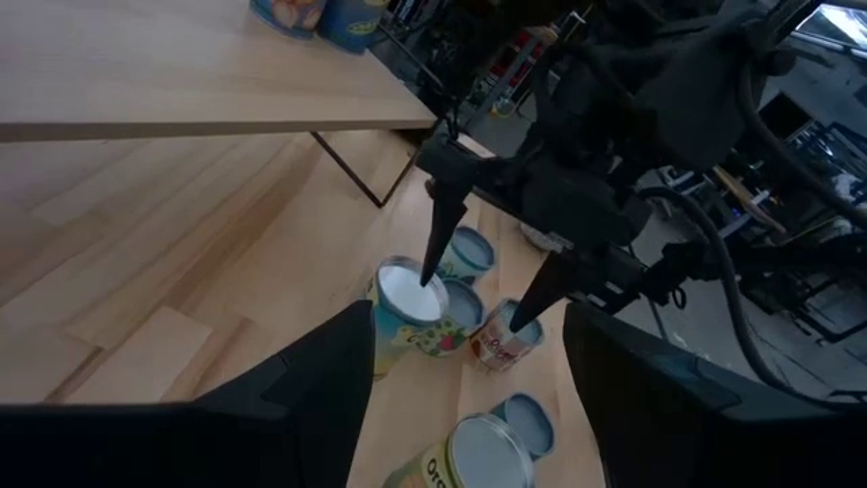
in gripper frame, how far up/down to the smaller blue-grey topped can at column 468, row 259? Move the gripper 118mm down.
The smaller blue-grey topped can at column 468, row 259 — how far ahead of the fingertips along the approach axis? The smaller blue-grey topped can at column 468, row 259: 343mm.
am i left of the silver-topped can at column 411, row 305 No.
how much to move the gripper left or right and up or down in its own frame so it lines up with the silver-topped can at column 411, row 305 The gripper should go 31mm left and 107mm down.
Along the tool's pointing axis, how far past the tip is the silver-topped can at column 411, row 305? About 216mm along the axis.
